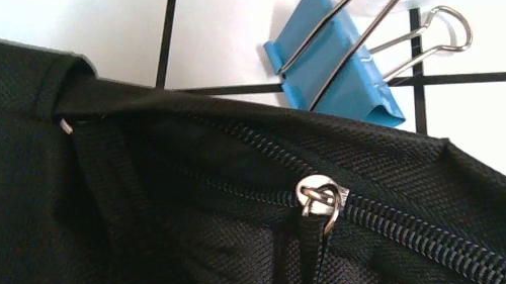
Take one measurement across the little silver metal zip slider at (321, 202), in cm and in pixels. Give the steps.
Actual span ~ 1.2 cm
Edges: (295, 187), (339, 213)
Span in the image = sqrt((339 - 295)**2 + (213 - 187)**2) = 51 px
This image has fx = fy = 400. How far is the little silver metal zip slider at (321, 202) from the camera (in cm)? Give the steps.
Distance from the camera = focal length * actual span / span in the image = 400 * 1.2 / 51 = 9.4 cm
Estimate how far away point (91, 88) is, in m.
0.090
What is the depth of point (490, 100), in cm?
13.9
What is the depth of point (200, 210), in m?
0.097
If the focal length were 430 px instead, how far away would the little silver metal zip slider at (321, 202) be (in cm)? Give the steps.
Distance from the camera = focal length * actual span / span in the image = 430 * 1.2 / 51 = 10.1 cm
